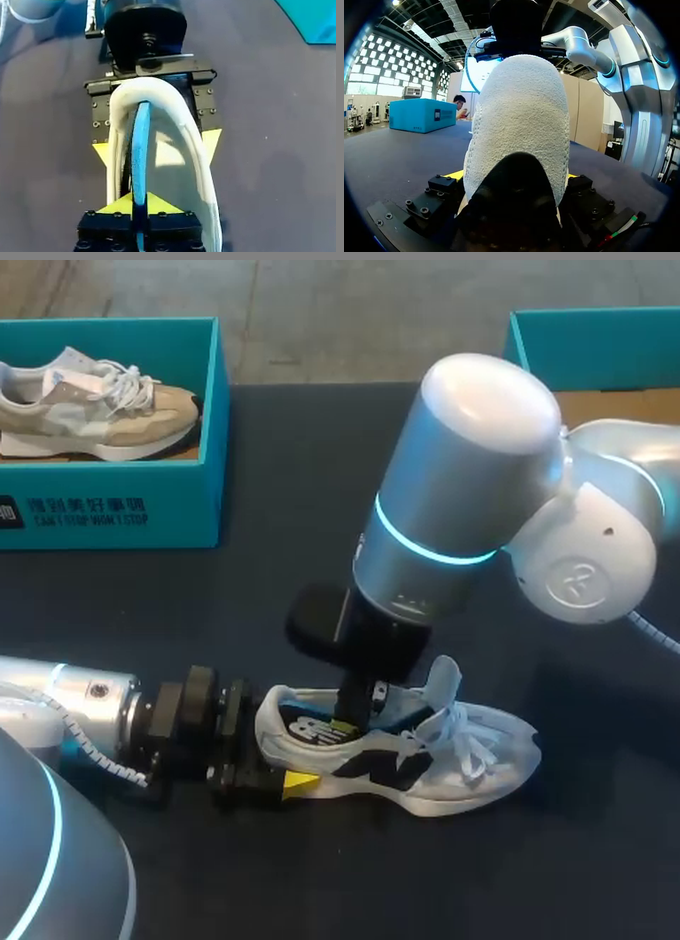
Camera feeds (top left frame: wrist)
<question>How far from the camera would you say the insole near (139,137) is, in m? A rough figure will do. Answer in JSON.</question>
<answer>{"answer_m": 0.10}</answer>
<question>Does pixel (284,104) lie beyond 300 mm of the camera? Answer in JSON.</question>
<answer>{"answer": false}</answer>
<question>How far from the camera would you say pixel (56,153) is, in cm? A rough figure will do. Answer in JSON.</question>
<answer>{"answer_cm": 21}</answer>
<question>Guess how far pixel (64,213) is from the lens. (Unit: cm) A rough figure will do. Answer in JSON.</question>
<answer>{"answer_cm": 19}</answer>
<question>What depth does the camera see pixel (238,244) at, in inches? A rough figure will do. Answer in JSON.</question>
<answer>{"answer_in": 7}</answer>
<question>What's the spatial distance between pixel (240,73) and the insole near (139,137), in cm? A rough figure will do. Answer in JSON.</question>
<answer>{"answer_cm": 19}</answer>
